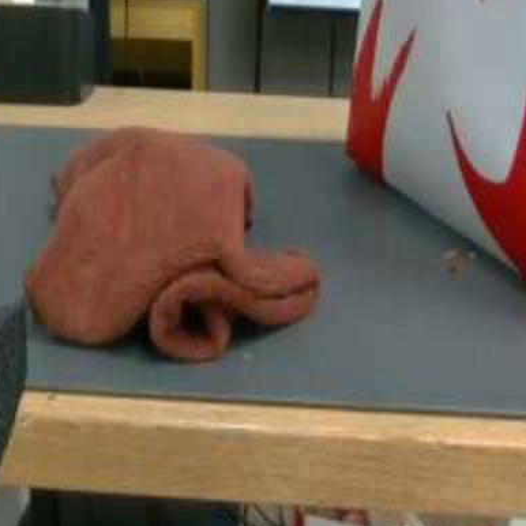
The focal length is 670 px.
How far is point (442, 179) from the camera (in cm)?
38.9
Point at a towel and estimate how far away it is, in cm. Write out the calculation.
Pixel: (150, 245)
Edges: (56, 223), (320, 280)
Apparent size = sqrt((320 - 56)^2 + (280 - 223)^2) = 270 px
Actual size ≈ 11.2 cm
Distance from the camera = focal length * actual size / apparent size = 670 * 11.2 / 270 = 27.8 cm
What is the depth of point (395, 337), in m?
0.277
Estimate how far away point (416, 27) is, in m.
0.407
